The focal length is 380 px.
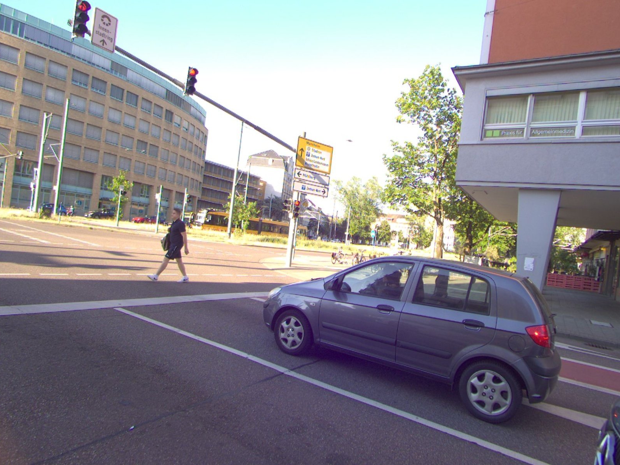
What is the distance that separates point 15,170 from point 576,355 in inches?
2660

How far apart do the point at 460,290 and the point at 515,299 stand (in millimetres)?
524

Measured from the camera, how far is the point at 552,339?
11.7 feet

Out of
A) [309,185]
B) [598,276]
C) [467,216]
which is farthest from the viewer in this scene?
[467,216]

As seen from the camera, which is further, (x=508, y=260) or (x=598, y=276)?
(x=508, y=260)

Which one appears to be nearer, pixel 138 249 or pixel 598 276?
pixel 138 249

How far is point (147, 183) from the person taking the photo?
71.0 meters

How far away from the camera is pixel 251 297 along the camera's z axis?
348 inches

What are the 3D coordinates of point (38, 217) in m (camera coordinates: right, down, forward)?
(-19.27, -1.00, 28.37)

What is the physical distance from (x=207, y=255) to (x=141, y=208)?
58.9m

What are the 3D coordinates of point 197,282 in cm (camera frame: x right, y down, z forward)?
(-285, 124, 989)

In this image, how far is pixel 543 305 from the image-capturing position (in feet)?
12.1

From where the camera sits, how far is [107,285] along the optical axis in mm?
7944

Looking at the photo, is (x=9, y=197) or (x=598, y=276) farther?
(x=9, y=197)

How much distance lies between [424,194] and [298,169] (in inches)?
427

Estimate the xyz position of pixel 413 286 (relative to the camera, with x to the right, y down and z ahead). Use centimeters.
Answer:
(117, 58, 423)

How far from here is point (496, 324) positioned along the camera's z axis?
3681 mm

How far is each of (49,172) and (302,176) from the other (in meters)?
55.5

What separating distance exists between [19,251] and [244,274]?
6280 millimetres

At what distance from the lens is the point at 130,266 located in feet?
37.3

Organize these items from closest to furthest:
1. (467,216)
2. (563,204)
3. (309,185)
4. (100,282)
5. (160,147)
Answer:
(100,282), (563,204), (309,185), (467,216), (160,147)

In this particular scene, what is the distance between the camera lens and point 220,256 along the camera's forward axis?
19354 millimetres

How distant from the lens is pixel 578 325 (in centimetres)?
1062
